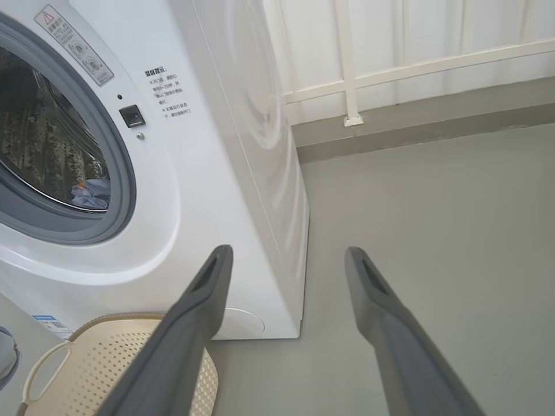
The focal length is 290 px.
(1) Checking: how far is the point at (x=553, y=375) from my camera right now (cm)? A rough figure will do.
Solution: 36
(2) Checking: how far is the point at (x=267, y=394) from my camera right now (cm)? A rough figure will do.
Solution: 45
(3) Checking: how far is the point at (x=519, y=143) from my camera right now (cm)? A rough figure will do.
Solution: 83
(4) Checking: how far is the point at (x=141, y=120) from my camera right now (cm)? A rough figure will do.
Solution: 30
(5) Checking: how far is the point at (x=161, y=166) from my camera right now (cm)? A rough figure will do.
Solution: 34
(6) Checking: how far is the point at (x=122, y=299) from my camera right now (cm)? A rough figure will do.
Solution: 49
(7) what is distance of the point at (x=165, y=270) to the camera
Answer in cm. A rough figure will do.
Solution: 43
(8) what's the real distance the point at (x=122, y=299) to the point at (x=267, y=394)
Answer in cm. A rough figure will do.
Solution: 30
